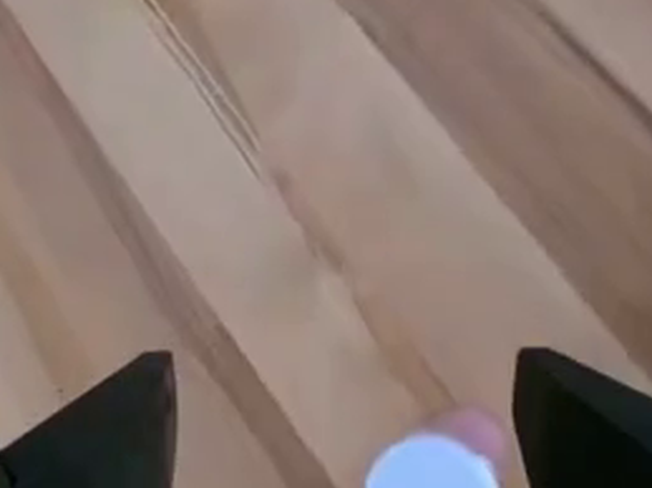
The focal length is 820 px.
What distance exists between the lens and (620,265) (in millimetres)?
220

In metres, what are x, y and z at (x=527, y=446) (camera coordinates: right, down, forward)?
(0.025, 0.025, 0.103)

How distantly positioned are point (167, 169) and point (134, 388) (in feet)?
0.573

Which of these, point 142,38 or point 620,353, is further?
point 142,38

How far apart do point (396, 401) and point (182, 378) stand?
6.8 cm

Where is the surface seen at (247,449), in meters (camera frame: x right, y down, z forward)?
(-0.024, 0.062, 0.247)

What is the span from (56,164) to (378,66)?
113 mm

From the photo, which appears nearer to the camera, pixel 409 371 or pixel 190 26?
pixel 409 371

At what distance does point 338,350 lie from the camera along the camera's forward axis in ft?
0.789

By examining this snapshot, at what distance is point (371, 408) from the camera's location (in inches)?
9.34

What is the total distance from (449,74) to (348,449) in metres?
0.112

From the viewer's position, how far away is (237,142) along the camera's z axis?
25.2cm

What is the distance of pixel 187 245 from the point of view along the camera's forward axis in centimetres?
25.5

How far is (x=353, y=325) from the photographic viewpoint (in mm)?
239

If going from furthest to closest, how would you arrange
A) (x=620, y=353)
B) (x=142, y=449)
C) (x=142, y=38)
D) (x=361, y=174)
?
(x=142, y=38) → (x=361, y=174) → (x=620, y=353) → (x=142, y=449)

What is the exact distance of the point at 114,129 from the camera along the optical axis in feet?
0.866

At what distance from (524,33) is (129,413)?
7.08 inches

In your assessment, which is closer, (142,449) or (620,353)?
(142,449)

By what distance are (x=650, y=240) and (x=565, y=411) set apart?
5.50 inches

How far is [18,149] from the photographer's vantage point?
27.5 centimetres

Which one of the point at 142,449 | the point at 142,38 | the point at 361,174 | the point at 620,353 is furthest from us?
the point at 142,38

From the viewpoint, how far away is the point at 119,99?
0.865 ft

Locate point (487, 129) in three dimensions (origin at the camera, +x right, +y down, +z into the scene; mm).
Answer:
(44, -32, 230)
